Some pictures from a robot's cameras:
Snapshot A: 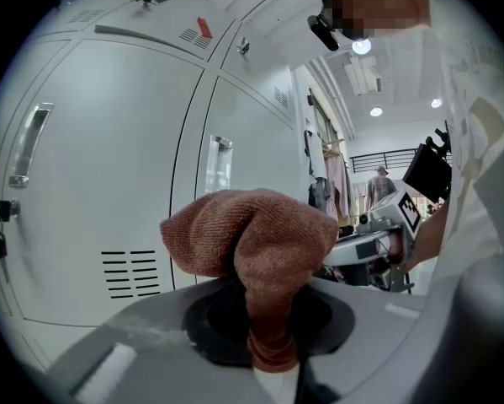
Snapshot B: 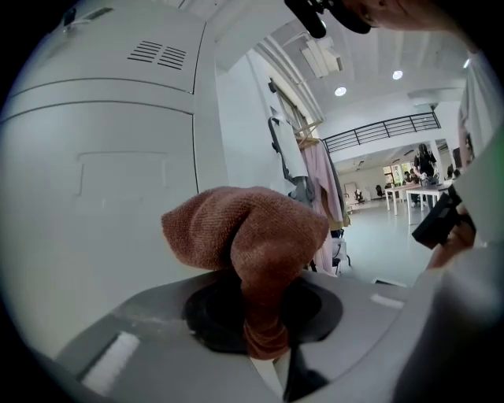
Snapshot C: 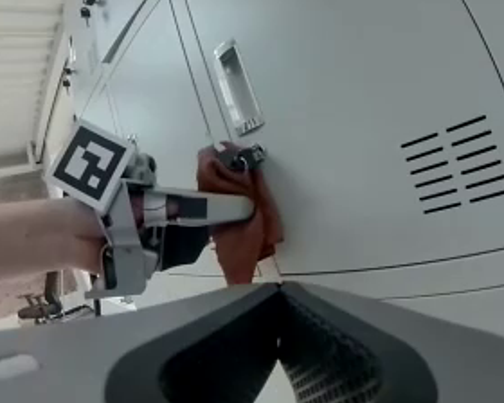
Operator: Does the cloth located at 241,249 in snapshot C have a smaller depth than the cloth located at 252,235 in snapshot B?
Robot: nope
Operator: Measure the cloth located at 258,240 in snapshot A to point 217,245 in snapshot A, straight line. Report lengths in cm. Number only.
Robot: 2.3
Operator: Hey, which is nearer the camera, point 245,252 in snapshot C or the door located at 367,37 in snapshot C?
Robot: door located at 367,37 in snapshot C
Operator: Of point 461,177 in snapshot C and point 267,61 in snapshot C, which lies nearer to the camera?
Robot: point 461,177 in snapshot C
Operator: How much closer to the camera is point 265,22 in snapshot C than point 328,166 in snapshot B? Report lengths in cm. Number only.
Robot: 40.3
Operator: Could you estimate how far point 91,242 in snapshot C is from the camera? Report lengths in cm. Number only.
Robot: 24.1
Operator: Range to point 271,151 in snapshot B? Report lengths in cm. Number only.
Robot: 59.1
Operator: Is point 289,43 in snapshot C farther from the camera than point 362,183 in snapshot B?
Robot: nope
